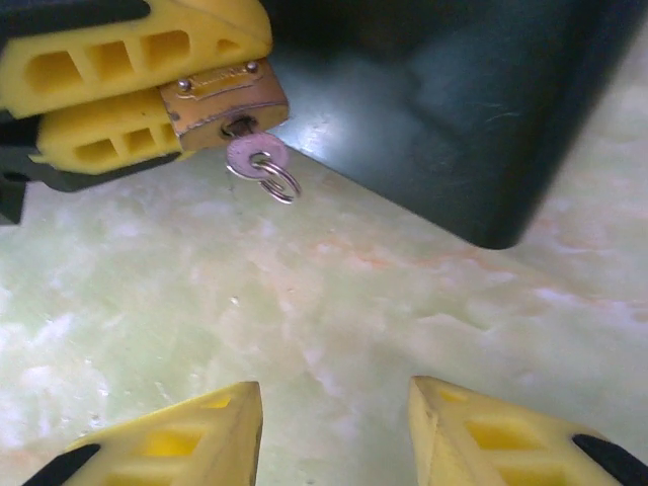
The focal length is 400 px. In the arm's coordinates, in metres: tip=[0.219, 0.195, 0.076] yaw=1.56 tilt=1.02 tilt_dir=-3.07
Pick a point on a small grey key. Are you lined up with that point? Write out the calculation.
Small grey key: at (248, 154)
Where the gripper would land, going straight down: (358, 435)
Offset right in the picture ≈ -0.016 m
Offset up in the picture ≈ 0.054 m
Picture right, in the arm's axes = (cos(yaw), sin(yaw)) = (cos(1.56), sin(1.56)) = (0.011, 1.000)
Picture up, in the arm's axes = (-sin(yaw), cos(yaw)) = (-1.000, 0.011)
Move = offset right · picture right + offset up · picture up = -0.016 · (0.011, 1.000) + 0.054 · (-1.000, 0.011) = (-0.054, -0.015) m
Goal = tip + move = (0.219, 0.195) + (-0.054, -0.015) = (0.165, 0.180) m
Length of the move = √((-0.054)² + (-0.015)²) = 0.056 m
Lined up (within 0.02 m)? 0.056 ≥ 0.02, so no
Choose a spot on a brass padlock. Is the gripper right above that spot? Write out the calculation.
Brass padlock: at (224, 101)
Where the gripper would land, going straight down: (358, 435)
Offset right in the picture ≈ -0.020 m
Offset up in the picture ≈ 0.063 m
Picture right, in the arm's axes = (cos(yaw), sin(yaw)) = (cos(1.56), sin(1.56)) = (0.011, 1.000)
Picture up, in the arm's axes = (-sin(yaw), cos(yaw)) = (-1.000, 0.011)
Move = offset right · picture right + offset up · picture up = -0.020 · (0.011, 1.000) + 0.063 · (-1.000, 0.011) = (-0.063, -0.019) m
Goal = tip + move = (0.219, 0.195) + (-0.063, -0.019) = (0.156, 0.176) m
Length of the move = √((-0.063)² + (-0.019)²) = 0.066 m
Lined up (within 0.02 m)? 0.066 ≥ 0.02, so no
